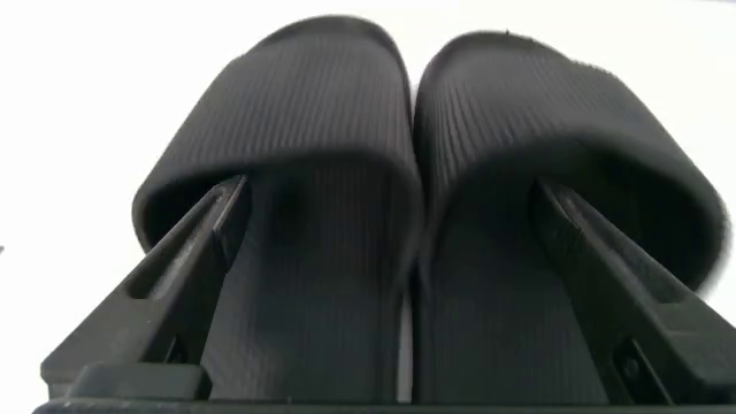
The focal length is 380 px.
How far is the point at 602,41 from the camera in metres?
0.239

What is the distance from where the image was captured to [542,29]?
0.802 feet

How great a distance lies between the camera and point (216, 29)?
25.1 centimetres

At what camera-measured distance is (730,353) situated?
0.206 feet

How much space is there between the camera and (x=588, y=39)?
0.240 meters
